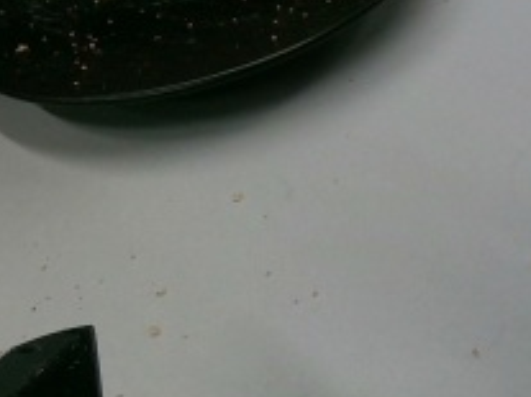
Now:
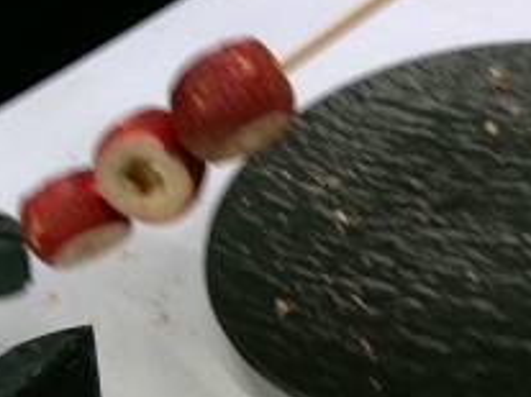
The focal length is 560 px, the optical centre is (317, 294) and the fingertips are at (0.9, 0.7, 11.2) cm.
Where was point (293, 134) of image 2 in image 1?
out of view
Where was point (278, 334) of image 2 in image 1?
[13, 64]
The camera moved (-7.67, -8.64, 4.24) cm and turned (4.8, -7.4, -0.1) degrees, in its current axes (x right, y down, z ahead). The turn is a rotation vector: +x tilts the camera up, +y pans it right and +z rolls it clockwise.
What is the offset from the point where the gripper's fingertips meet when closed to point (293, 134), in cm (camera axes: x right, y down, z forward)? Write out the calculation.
Match in image 1: out of view, so can't triangulate
Estimated depth ≈ 27.1 cm
Right of the camera = (x - centre x) * depth / focal length = (293 - 317) * 27.1 / 560 = -1.2 cm
Down from the camera = (y - centre y) * depth / focal length = (134 - 294) * 27.1 / 560 = -7.7 cm
Offset = (right, down, depth) - fingertips = (-1.2, -7.7, 27.1) - (0.9, 0.7, 11.2) = (-2.1, -8.4, 15.9) cm
Between the fingers? no
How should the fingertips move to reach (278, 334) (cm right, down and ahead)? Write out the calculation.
Match in image 1: (13, 64)
Lens distortion: small
Corrected for the turn = (13, 64) rotated by (-4.8, 7.4, 0.1) degrees = (108, 128)
Parallax in y = 128 - 334 = -206 px
Pixels from centre = 128 - 294 = -166 px
Depth = (focal length * move down - pixels from centre * move ahead) / parallax = (560 * (-8.64) - (-166) * 4.24) / (-206) = (-4838.4 - (-703.84)) / (-206) = -4134.56 / (-206) = 20.1 cm
Right of the camera = (x - centre x) * depth / focal length = (278 - 317) * 20.1 / 560 = -1.4 cm
Down from the camera = (y - centre y) * depth / focal length = (334 - 294) * 20.1 / 560 = 1.4 cm
Offset = (right, down, depth) - fingertips = (-1.4, 1.4, 20.1) - (0.9, 0.7, 11.2) = (-2.3, 0.7, 8.9) cm
Between the fingers? no
